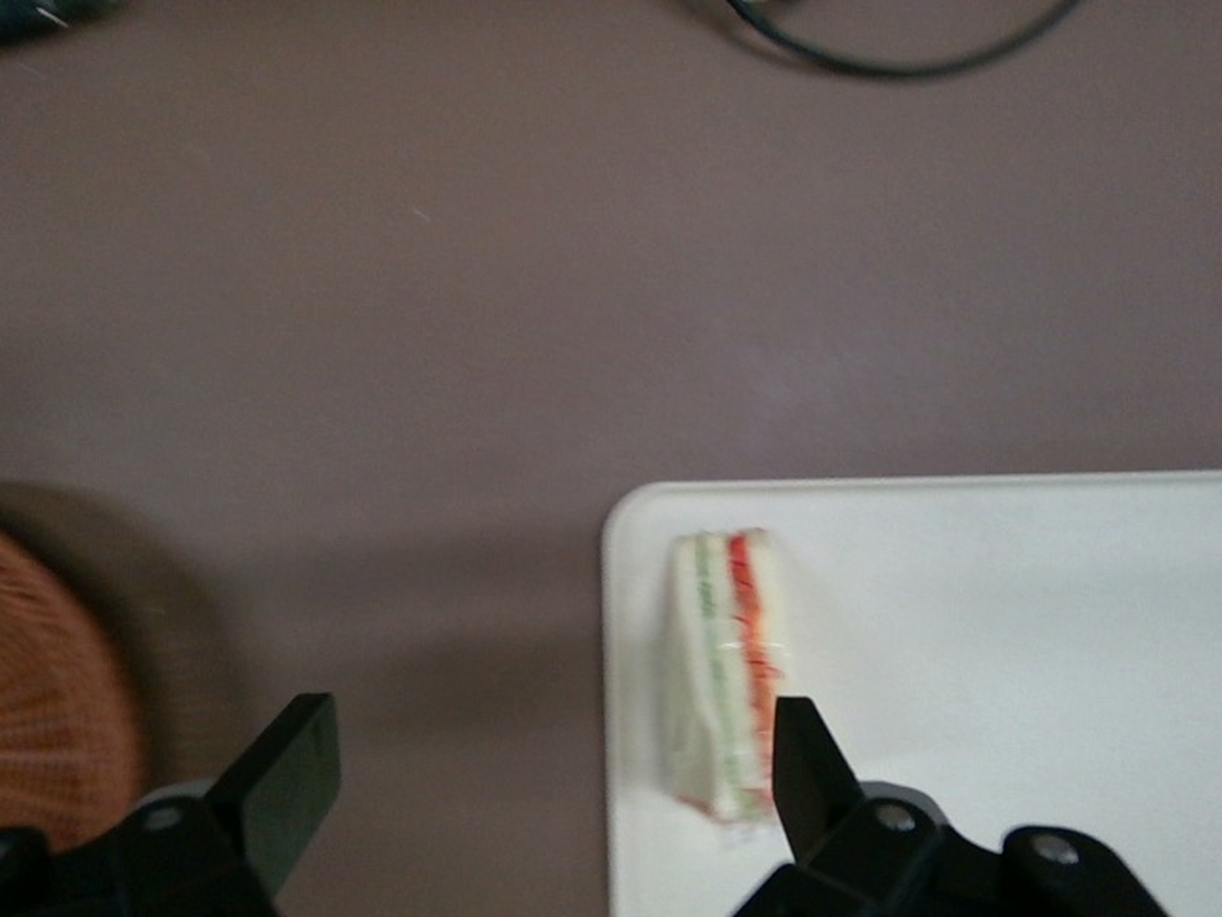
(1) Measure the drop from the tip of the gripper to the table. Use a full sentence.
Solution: The fingertips are 9.3 inches off the table.
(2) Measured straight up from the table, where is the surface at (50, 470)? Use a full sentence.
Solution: The surface at (50, 470) is 0.0 inches above the table.
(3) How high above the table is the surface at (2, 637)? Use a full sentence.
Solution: Relative to the table, the height of the surface at (2, 637) is 0.7 inches.
